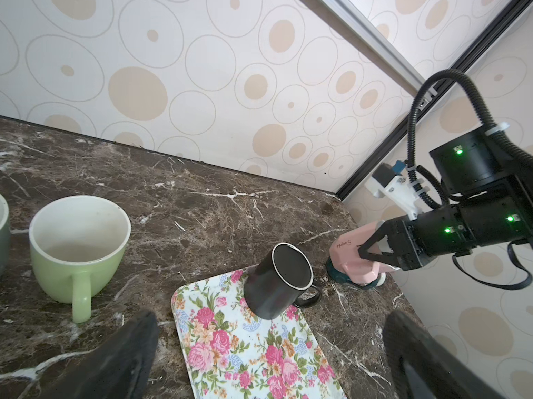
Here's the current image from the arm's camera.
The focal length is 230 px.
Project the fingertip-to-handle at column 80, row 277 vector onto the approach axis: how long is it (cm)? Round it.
Roughly 10 centimeters
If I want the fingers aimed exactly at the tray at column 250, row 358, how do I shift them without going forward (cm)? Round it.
Left by 3 centimeters, down by 26 centimeters
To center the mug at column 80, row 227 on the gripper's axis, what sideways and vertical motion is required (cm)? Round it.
Left by 22 centimeters, down by 7 centimeters
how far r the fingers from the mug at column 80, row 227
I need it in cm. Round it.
Roughly 29 centimeters
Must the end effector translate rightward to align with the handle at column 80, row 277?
No
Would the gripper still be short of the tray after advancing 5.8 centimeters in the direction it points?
Yes
